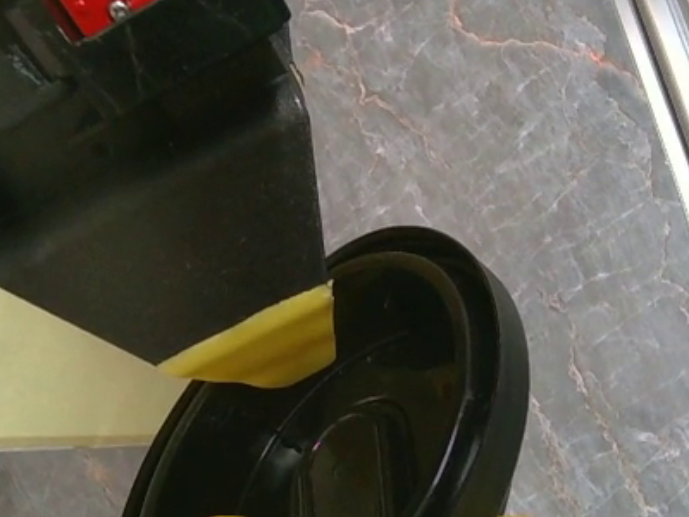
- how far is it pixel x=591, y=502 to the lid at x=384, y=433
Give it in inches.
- About 8.3 inches.
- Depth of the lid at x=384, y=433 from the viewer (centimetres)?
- About 13.7 centimetres.
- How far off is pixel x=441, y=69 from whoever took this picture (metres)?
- About 0.385 metres.
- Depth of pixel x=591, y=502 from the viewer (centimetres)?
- About 30.4 centimetres.
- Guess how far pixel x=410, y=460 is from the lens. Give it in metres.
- About 0.128 metres.
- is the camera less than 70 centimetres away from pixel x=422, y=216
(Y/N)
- Y.
